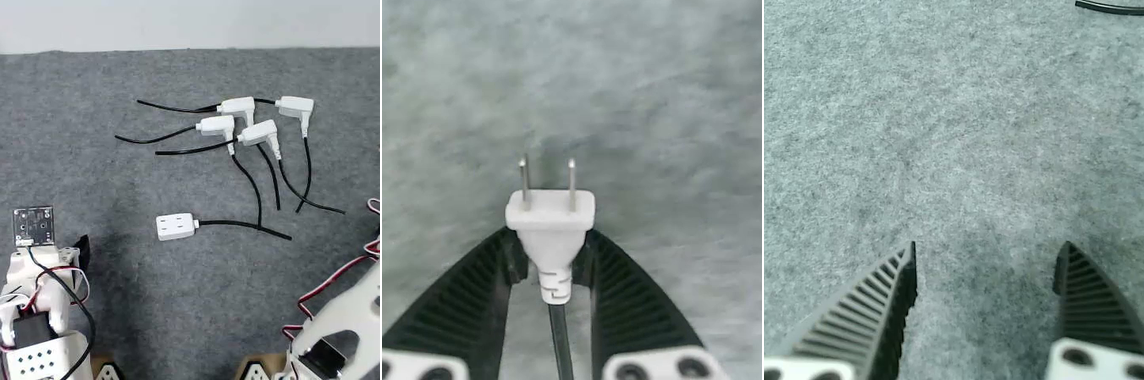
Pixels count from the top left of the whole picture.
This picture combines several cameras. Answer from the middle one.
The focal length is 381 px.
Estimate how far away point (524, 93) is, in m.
0.098
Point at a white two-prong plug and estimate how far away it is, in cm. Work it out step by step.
Position in the image: (549, 211)
Endpoints: (505, 214), (584, 239)
Apparent span = sqrt((584 - 505)^2 + (239 - 214)^2) = 83 px
True span: about 2.3 cm
Depth = focal length * true span / apparent span = 381 * 2.3 / 83 = 10.6 cm
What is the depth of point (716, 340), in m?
0.134
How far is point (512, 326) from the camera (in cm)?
13.6
